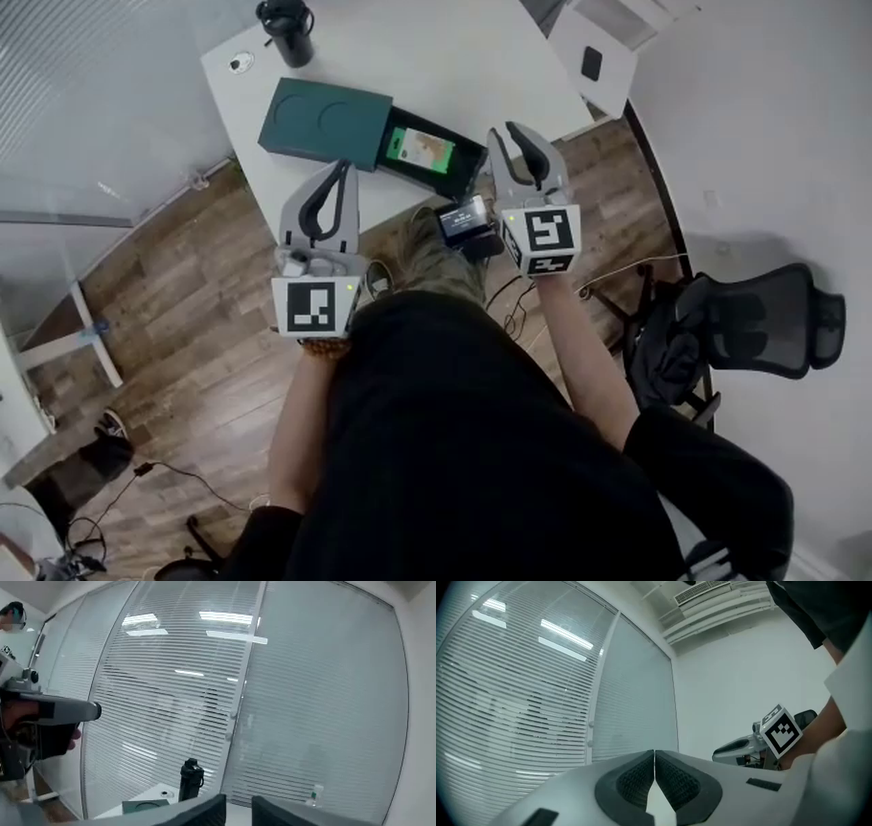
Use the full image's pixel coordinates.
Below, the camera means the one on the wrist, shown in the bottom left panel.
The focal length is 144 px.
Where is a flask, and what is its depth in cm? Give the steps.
Location: (190, 778)
Opposite edges: (180, 779), (203, 781)
Size in pixels = √((203 - 180)² + (781 - 779)²) = 23 px
Actual size ≈ 8.5 cm
Distance = focal length · actual size / size in pixels = 144 · 8.5 / 23 = 53.2 cm
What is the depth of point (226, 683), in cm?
72.4
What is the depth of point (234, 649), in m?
0.732
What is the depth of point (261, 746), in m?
0.686
